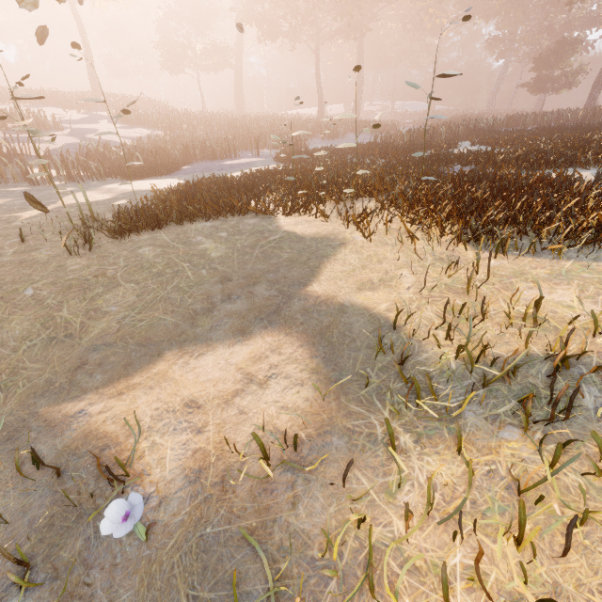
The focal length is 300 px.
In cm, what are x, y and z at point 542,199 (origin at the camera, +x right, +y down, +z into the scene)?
(398, -167, 496)

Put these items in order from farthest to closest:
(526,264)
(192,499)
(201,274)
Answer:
1. (201,274)
2. (526,264)
3. (192,499)

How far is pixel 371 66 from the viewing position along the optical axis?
5981cm

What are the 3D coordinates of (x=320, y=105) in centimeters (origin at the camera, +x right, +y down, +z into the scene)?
(249, -2523, 3891)

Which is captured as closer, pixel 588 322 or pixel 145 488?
pixel 145 488

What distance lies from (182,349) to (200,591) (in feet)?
6.89

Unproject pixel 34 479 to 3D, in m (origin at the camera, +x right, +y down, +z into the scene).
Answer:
(-2.04, 1.36, 2.30)

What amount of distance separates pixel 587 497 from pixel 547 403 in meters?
0.66

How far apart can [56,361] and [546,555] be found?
429 centimetres

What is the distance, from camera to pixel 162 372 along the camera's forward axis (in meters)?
3.09

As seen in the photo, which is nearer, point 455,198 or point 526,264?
point 526,264

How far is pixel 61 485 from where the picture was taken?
7.36 feet

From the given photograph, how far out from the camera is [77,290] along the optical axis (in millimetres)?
4285

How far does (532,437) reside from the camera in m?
2.10

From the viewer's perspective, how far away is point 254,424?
231 centimetres

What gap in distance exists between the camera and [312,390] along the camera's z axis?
2754 mm

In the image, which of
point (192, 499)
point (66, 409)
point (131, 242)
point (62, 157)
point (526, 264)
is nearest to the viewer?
point (192, 499)

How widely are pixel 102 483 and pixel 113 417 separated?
22.5 inches

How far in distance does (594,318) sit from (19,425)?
5.10 metres

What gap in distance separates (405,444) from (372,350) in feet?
3.24

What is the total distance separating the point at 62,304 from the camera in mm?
4020

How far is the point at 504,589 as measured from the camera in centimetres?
152
